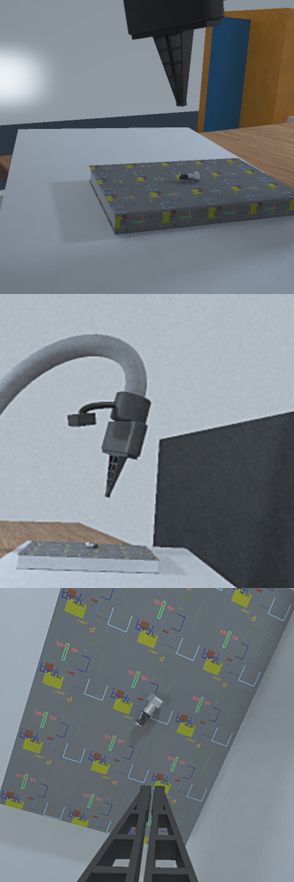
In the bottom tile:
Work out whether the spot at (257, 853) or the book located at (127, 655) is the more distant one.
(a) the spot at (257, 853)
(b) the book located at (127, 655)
(a)
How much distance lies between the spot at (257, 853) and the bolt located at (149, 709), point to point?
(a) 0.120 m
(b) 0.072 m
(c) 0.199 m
(c)
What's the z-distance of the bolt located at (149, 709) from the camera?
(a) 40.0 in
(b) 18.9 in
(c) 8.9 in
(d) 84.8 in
(c)
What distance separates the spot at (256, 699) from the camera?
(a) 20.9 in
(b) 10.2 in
(b)
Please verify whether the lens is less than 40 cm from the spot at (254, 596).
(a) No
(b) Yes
(b)
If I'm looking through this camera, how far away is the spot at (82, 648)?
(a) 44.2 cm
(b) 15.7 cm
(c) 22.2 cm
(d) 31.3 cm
(c)
